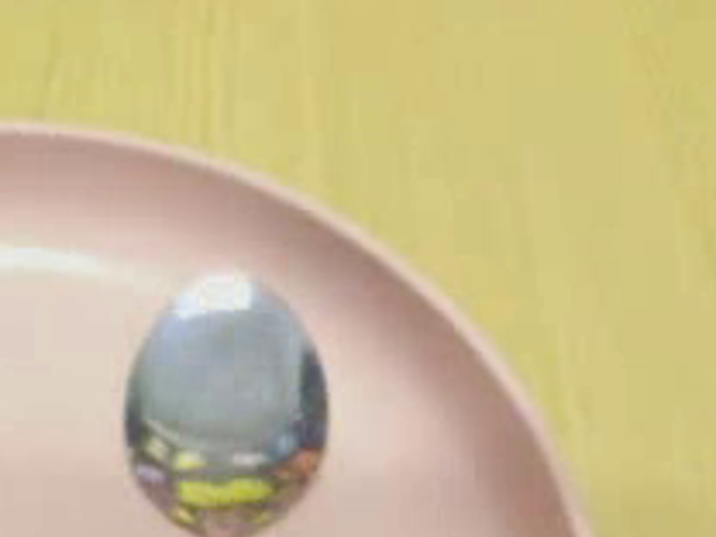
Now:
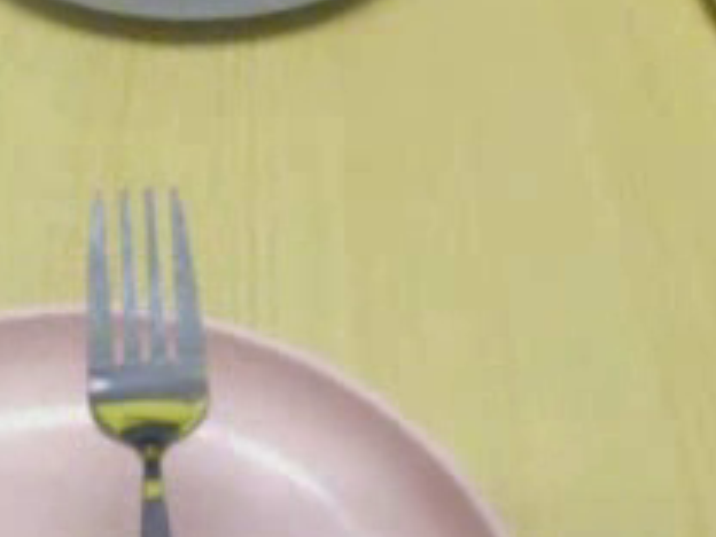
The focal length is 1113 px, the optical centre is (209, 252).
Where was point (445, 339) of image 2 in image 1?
[442, 200]
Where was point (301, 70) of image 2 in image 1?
out of view
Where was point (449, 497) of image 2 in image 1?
[449, 351]
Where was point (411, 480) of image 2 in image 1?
[399, 334]
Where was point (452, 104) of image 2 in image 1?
out of view
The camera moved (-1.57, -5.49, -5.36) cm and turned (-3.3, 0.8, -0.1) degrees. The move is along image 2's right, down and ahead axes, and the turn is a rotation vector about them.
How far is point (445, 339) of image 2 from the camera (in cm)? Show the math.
In image 1: (442, 200)
Lens distortion: too large to triangulate
Estimated depth ≈ 30.0 cm
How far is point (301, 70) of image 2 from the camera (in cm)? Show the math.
In image 1: out of view, so can't triangulate
Estimated depth ≈ 37.0 cm
